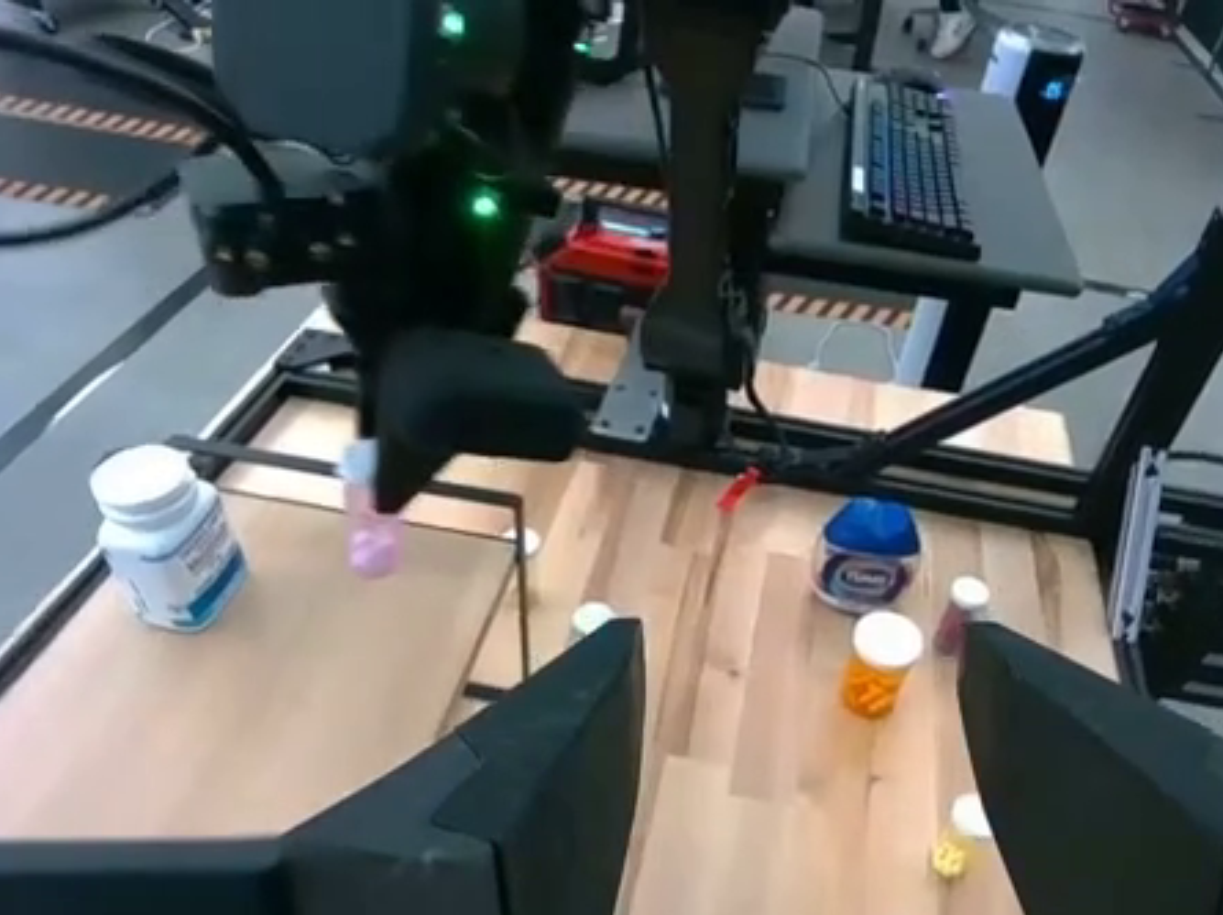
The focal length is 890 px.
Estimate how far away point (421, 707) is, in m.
0.418
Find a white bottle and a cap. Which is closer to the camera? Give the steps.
White bottle: at (171, 548), depth ≈ 40.0 cm
Cap: at (886, 633), depth ≈ 58.8 cm
Depths: 40.0 < 58.8
Closer to the camera: white bottle
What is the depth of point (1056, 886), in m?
0.081
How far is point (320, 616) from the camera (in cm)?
45.1
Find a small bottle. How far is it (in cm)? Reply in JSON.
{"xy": [971, 594], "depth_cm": 63.2}
